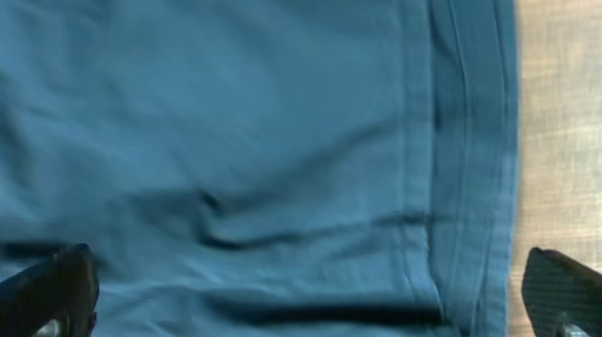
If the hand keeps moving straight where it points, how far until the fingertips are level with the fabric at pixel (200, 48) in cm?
11.4
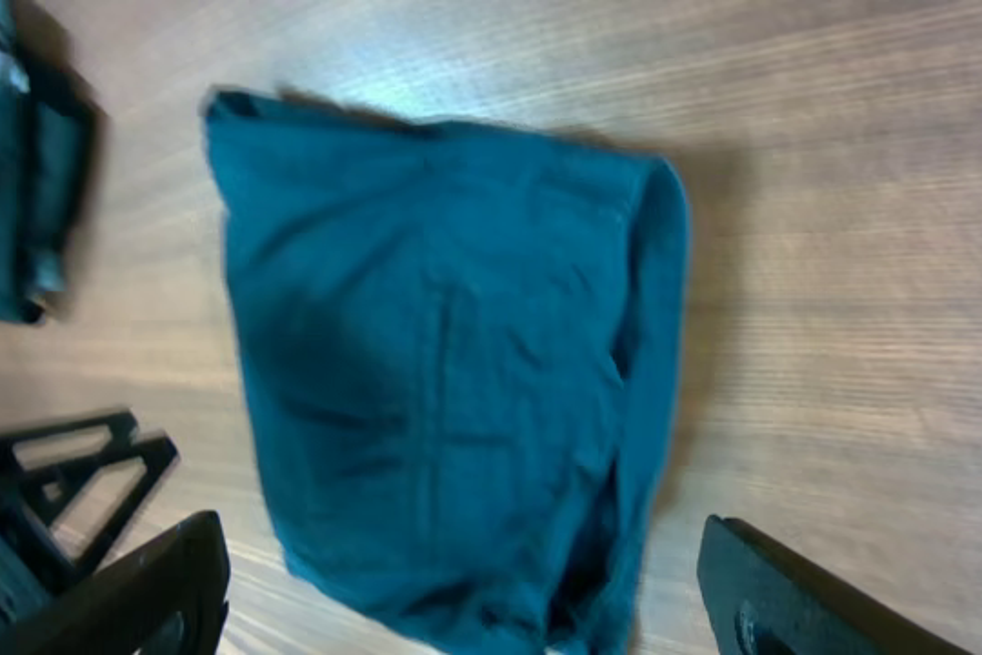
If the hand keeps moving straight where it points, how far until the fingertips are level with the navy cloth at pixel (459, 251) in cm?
18.5
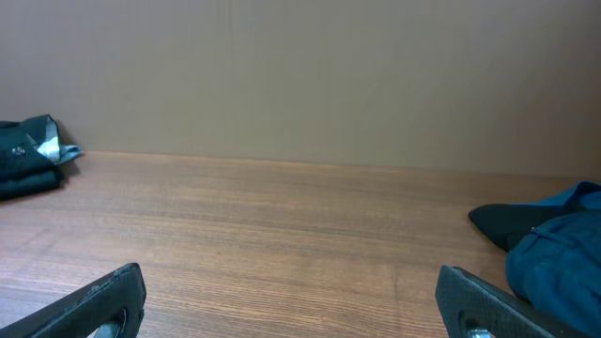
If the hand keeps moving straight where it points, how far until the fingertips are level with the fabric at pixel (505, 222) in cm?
26.3
